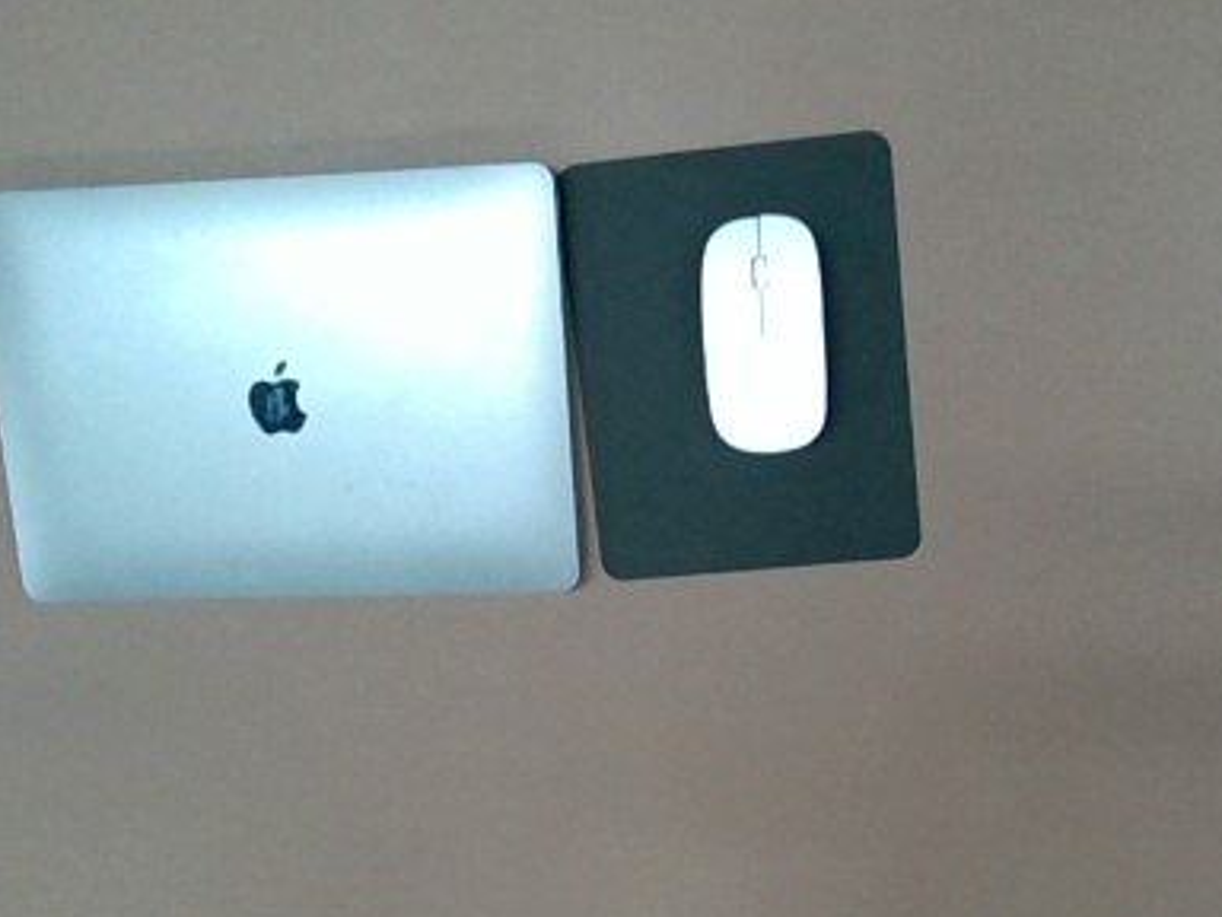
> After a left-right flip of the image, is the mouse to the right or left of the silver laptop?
Left
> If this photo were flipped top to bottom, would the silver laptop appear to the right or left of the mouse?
Left
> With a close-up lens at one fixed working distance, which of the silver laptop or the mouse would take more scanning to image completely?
The silver laptop
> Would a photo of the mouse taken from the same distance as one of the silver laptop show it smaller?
Yes
